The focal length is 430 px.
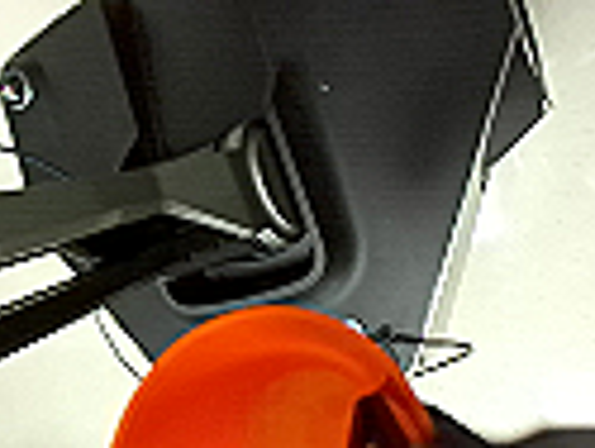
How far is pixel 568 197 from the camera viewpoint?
62.1 cm

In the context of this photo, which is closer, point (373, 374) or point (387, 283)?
point (373, 374)

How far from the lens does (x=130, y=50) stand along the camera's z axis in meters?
0.566

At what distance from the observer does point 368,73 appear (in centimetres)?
40.7

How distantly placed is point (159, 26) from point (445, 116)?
1.273 ft

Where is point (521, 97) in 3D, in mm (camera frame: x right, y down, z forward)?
(208, -118, 387)

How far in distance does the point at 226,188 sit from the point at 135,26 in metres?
0.349

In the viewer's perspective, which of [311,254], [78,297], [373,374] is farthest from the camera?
[311,254]

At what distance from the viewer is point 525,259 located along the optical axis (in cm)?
66.1

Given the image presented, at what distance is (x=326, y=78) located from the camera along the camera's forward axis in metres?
0.424

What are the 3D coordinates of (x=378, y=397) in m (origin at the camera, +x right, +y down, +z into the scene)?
(0.023, 0.049, 0.121)

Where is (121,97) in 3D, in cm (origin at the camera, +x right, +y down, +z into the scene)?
(-21.6, -15.6, 54.8)

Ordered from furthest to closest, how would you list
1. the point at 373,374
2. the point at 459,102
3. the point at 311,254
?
1. the point at 311,254
2. the point at 459,102
3. the point at 373,374

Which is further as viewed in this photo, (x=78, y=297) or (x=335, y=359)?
(x=78, y=297)

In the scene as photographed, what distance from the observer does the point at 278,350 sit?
0.500 ft

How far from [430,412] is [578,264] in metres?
0.658

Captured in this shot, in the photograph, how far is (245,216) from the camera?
0.365m

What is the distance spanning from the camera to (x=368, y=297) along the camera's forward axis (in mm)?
427

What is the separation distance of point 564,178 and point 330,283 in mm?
428

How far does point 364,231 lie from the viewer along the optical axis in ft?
1.382

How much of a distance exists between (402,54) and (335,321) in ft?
1.058

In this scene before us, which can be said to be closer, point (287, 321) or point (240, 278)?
point (287, 321)

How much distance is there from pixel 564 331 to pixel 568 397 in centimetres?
12.1
